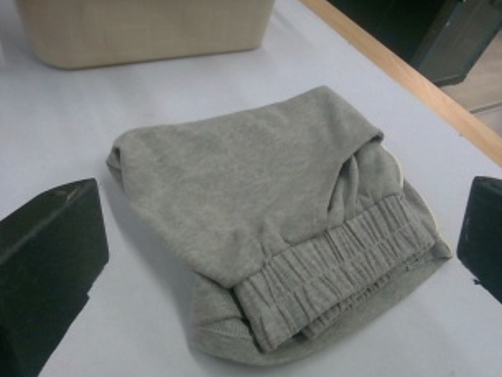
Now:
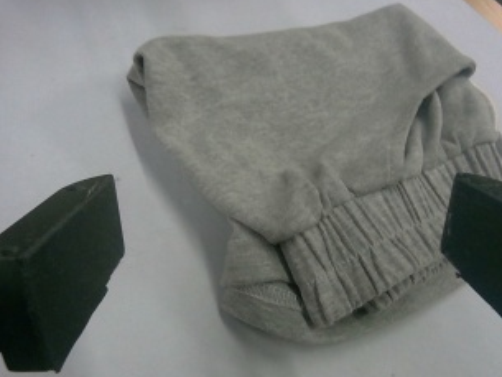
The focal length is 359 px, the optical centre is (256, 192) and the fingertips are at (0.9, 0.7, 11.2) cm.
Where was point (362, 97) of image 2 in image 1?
[298, 164]
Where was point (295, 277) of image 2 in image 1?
[246, 313]
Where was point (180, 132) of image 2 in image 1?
[151, 205]
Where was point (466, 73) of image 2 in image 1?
[377, 139]
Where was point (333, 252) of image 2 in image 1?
[274, 291]
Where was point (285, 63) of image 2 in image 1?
[234, 141]
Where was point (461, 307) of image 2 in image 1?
[387, 327]
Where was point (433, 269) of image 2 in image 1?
[358, 297]
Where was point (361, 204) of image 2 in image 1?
[295, 252]
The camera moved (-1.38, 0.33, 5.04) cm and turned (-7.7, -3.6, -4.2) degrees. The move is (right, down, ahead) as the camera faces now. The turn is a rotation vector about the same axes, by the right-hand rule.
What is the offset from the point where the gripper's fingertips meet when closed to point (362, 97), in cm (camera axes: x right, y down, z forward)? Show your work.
Match in image 1: (298, 164)
Lens distortion: small
Corrected for the turn = (298, 164) rotated by (7.7, 3.6, 4.2) degrees = (326, 118)
Disparity in x = 326 − 362 = -36 px
Pixels from centre = 326 − 256 = 70 px
Depth = (focal length × move right − pixels from centre × move ahead) / disparity = (359 × (-1.38) − 70 × 5.04) / (-36) = (-495.42 − 352.8) / (-36) = -848.22 / (-36) = 23.6 cm
Right of the camera = (x − centre x) × depth / focal length = (362 − 256) × 23.6 / 359 = 7.0 cm
Down from the camera = (y − centre y) × depth / focal length = (97 − 192) × 23.6 / 359 = -6.2 cm
From the fingertips = (right, down, depth) − fingertips = (7.0, -6.2, 23.6) − (0.9, 0.7, 11.2) = (6.1, -6.9, 12.4) cm
Between the fingers? no
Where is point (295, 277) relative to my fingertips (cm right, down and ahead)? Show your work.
Match in image 1: (246, 313)
Lens distortion: small
Corrected for the turn = (246, 313) rotated by (7.7, 3.6, 4.2) degrees = (262, 261)
Disparity in x = 262 − 295 = -33 px
Pixels from centre = 262 − 256 = 6 px
Depth = (focal length × move right − pixels from centre × move ahead) / disparity = (359 × (-1.38) − 6 × 5.04) / (-33) = (-495.42 − 30.24) / (-33) = -525.66 / (-33) = 15.9 cm
Right of the camera = (x − centre x) × depth / focal length = (295 − 256) × 15.9 / 359 = 1.7 cm
Down from the camera = (y − centre y) × depth / focal length = (277 − 192) × 15.9 / 359 = 3.8 cm
From the fingertips = (right, down, depth) − fingertips = (1.7, 3.8, 15.9) − (0.9, 0.7, 11.2) = (0.8, 3.1, 4.7) cm
Between the fingers? no
